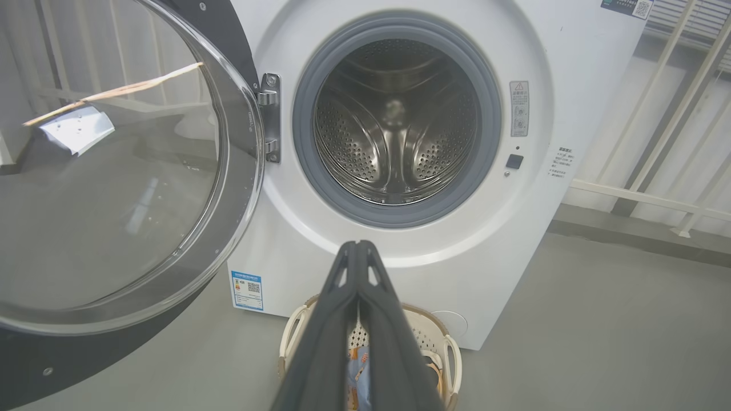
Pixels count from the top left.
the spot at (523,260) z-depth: 0.496 meters
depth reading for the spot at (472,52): 0.373 meters
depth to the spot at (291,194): 0.490 meters
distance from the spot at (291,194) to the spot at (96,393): 0.459 meters
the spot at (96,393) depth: 0.435 meters
